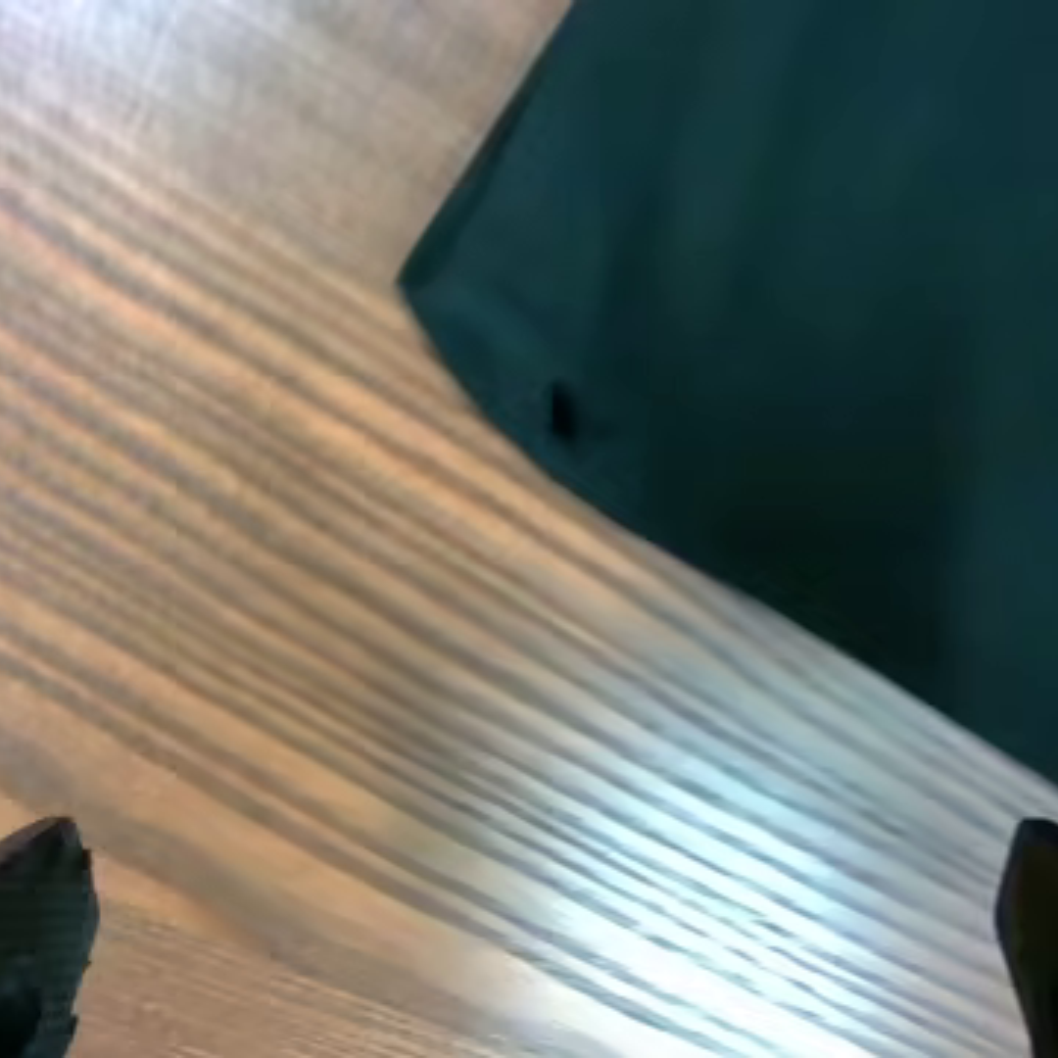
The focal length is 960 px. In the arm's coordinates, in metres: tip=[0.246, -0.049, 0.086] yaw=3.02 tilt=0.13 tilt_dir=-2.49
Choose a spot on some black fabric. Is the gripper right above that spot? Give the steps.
Black fabric: pixel (968, 298)
Going straight down, the gripper lands at: (505, 516)
Offset right in the image ≈ 0.087 m
Offset up in the image ≈ 0.043 m
Image right, in the arm's axes = (cos(yaw), sin(yaw)) = (cos(3.02), sin(3.02)) = (-0.993, 0.121)
Image up, in the arm's axes = (-sin(yaw), cos(yaw)) = (-0.121, -0.993)
Move = offset right * image right + offset up * image up = 0.087 * (-0.993, 0.121) + 0.043 * (-0.121, -0.993) = (-0.092, -0.032) m
Goal = tip + move = (0.246, -0.049) + (-0.092, -0.032) = (0.154, -0.081) m
Length of the move = sqrt((-0.092)^2 + (-0.032)^2) = 0.097 m
Lined up (within 0.02 m)? 0.097 >= 0.02, so no
